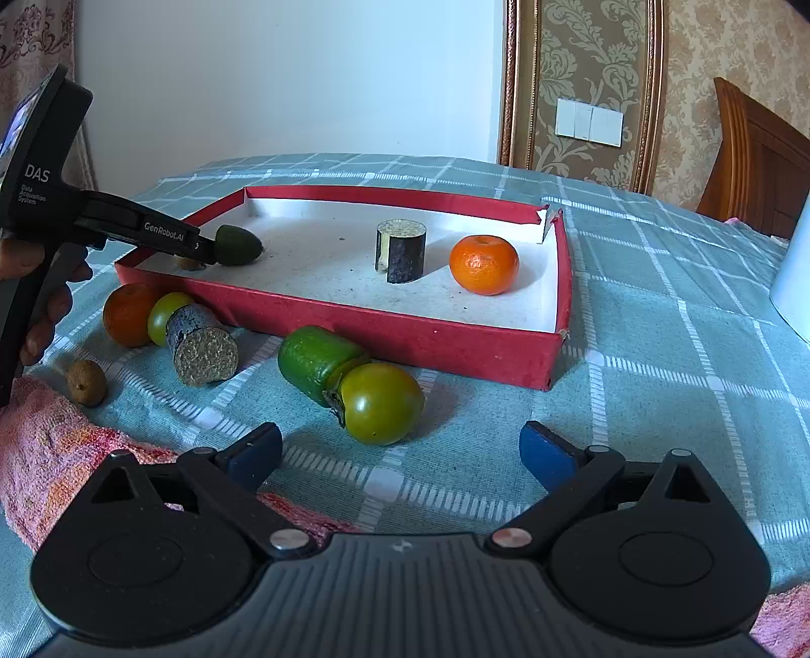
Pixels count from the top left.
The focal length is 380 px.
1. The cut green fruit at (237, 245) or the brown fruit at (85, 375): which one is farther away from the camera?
That's the cut green fruit.
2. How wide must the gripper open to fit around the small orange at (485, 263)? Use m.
0.045 m
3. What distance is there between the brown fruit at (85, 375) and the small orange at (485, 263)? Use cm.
Best guess: 24.4 cm.
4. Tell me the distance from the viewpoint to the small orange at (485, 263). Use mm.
I'd estimate 227 mm.
